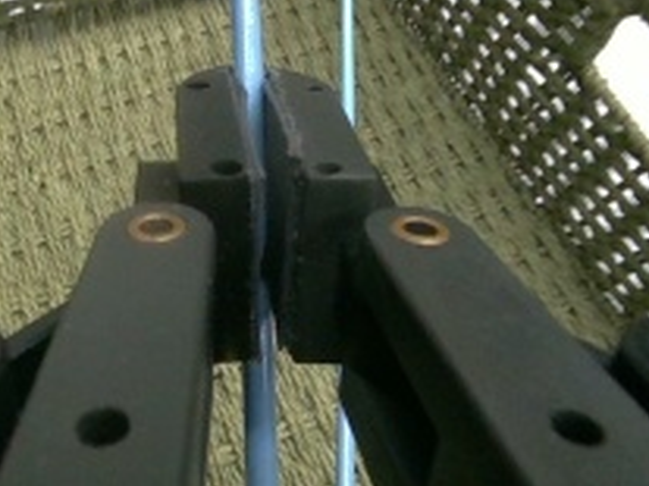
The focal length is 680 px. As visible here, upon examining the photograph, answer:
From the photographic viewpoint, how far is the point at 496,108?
0.30 metres

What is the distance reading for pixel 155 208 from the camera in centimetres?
8.3

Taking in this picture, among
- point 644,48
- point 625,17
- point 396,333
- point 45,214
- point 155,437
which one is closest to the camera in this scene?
point 155,437

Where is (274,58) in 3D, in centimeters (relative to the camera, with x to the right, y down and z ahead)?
(-2.4, -8.6, 31.1)

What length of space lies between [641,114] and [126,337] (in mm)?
330

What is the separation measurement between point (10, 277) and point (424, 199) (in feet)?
0.55

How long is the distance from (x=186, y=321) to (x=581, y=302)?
0.802ft

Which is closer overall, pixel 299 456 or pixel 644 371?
pixel 644 371

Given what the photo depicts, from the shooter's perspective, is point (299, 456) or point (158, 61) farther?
point (158, 61)

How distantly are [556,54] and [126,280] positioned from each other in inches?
8.92

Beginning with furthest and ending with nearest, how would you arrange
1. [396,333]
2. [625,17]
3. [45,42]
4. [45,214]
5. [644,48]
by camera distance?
[644,48], [45,42], [45,214], [625,17], [396,333]

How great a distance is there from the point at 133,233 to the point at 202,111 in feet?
0.11

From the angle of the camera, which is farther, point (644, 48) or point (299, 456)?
point (644, 48)

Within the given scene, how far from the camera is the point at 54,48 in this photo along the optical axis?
29.0cm

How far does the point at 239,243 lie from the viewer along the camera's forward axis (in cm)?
9.1

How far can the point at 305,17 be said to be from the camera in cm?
32.6

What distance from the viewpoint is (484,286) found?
0.249 feet

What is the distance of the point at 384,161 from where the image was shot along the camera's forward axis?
0.969 feet

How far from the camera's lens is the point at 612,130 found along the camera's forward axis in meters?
0.25

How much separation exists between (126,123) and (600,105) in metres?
0.18

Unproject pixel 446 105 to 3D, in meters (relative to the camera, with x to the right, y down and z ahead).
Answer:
(0.054, -0.063, 0.317)

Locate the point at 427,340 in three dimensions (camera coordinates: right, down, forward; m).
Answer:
(0.009, 0.009, 0.069)

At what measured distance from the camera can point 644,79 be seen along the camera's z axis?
352mm
